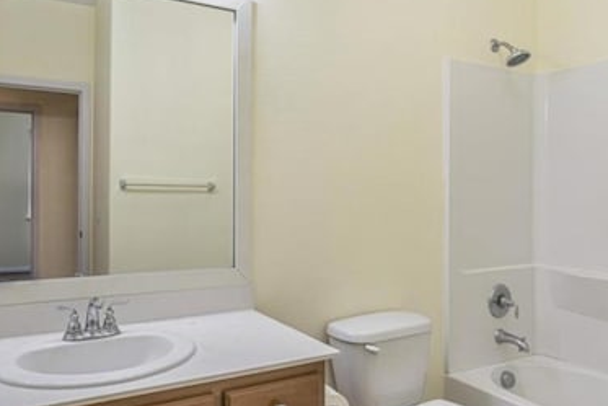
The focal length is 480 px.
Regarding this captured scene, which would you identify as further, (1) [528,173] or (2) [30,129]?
(1) [528,173]

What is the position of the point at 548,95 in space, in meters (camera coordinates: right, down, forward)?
(1.29, -0.58, 2.73)

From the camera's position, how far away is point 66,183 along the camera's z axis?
152cm

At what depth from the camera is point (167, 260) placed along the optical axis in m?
1.68

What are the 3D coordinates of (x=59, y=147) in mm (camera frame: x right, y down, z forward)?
(-803, -181, 1510)

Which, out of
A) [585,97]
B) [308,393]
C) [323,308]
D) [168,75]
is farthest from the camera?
[585,97]

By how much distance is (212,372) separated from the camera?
122 cm

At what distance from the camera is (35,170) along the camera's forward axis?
4.84ft

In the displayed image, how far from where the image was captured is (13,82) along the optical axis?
4.67ft

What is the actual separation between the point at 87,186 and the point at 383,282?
1.33 meters

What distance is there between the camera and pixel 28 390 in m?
1.03

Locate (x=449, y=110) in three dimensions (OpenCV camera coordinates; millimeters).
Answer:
(686, -449, 2411)

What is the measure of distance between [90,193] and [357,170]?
1.11 metres

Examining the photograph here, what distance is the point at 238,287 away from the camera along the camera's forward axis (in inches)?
70.9

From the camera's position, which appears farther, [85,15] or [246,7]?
[246,7]

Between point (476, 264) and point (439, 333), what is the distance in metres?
0.39

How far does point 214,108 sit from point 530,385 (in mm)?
2093

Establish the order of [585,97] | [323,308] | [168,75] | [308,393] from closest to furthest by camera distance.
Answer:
[308,393] < [168,75] < [323,308] < [585,97]

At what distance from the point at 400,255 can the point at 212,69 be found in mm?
1180

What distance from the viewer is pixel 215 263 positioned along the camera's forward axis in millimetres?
1768

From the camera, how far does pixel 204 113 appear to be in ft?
5.75

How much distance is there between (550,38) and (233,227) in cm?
208
